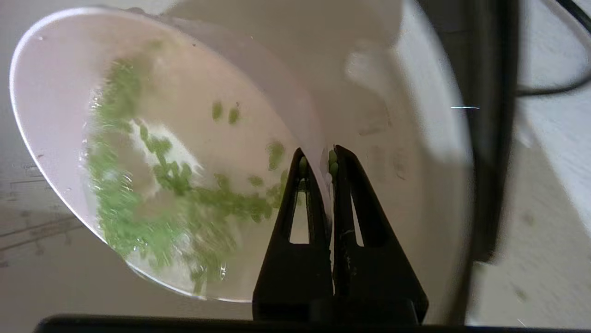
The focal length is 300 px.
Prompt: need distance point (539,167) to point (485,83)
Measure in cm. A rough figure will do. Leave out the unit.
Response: 9

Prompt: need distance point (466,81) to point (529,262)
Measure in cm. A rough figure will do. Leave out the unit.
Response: 17

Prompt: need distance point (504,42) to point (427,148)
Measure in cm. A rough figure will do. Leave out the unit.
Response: 11

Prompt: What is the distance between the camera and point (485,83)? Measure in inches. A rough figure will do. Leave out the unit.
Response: 10

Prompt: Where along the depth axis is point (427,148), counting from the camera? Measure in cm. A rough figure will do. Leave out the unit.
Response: 27

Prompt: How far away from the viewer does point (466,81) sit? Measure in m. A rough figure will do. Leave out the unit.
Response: 0.26

